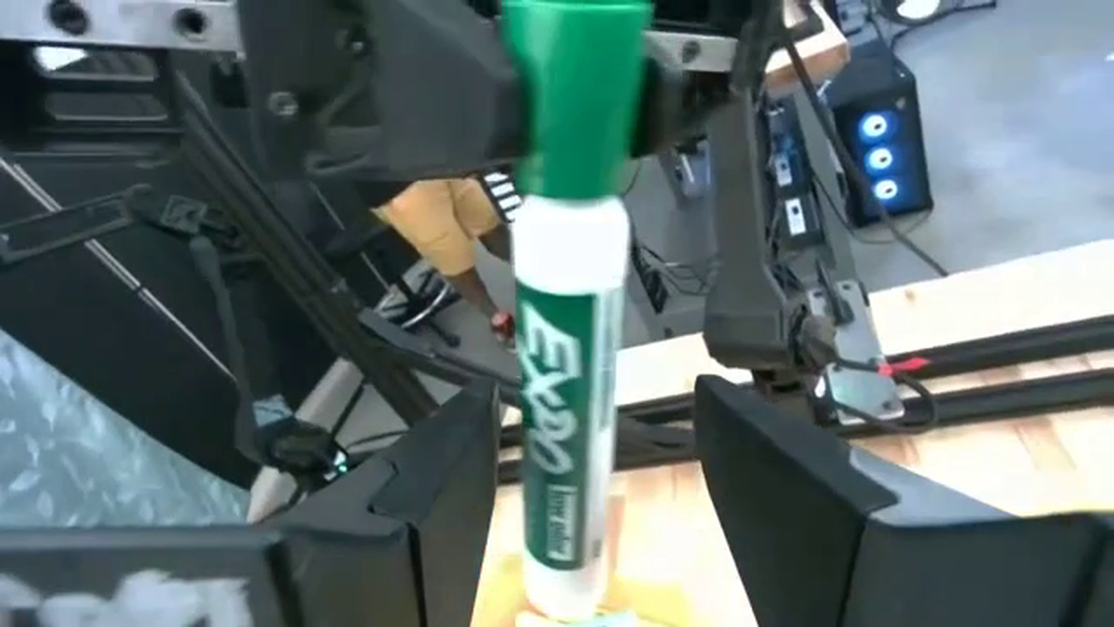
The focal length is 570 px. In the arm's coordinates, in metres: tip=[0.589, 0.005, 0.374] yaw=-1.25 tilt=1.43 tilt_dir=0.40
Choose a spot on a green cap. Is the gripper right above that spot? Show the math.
Green cap: pixel (582, 105)
Spot straight below the gripper: (607, 405)
Gap right in the image ≈ 0.021 m, ignoring height (the point only appears left of the landing spot because of the viewpoint)
Gap up in the image ≈ -0.015 m, ignoring height (the point only appears above the landing spot because of the viewpoint)
Image right, in the arm's axes = (cos(yaw), sin(yaw)) = (cos(-1.25), sin(-1.25)) = (0.315, -0.949)
Image up, in the arm's axes = (-sin(yaw), cos(yaw)) = (0.949, 0.315)
Move = gap right × image right + gap up × image up = 0.021 × (0.315, -0.949) + (-0.015) × (0.949, 0.315) = (-0.008, -0.025) m
Goal = tip + move = (0.589, 0.005) + (-0.008, -0.025) = (0.581, -0.020) m
Distance to move = √((-0.008)² + (-0.025)²) = 0.026 m
Lined up (within 0.02 m)? 0.026 ≥ 0.02, so no
